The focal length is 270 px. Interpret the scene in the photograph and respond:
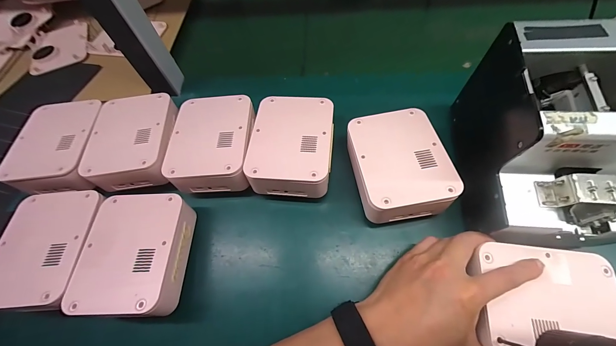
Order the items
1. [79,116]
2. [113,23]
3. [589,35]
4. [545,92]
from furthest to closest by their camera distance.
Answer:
[79,116]
[113,23]
[545,92]
[589,35]

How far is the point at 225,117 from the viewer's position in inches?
13.89

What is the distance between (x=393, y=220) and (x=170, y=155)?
275mm

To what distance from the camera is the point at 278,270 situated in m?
0.325

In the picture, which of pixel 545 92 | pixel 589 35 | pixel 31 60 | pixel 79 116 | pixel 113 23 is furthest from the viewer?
pixel 31 60

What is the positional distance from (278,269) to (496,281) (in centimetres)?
21.8

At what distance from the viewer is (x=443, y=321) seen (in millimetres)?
217

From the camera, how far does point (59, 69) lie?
1.535 feet

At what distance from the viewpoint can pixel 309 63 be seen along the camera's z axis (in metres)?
0.464

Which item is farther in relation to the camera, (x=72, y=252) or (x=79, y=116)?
(x=79, y=116)

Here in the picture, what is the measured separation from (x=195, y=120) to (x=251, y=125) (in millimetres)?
76

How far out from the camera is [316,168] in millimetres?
306

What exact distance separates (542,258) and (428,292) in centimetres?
12.6

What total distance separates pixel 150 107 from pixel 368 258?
343 mm

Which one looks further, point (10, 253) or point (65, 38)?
point (65, 38)

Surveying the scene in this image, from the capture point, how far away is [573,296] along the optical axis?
24.5cm

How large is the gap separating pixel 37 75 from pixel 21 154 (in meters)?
0.215

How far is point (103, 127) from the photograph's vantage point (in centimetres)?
35.8

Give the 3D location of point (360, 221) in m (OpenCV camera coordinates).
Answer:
(0.066, 0.060, 0.342)

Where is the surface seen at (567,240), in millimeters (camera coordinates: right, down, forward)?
(242, 63, 254)

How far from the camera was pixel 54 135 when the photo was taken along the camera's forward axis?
1.164 feet

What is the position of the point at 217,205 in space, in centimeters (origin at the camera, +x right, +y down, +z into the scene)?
(-12.0, 4.3, 36.3)
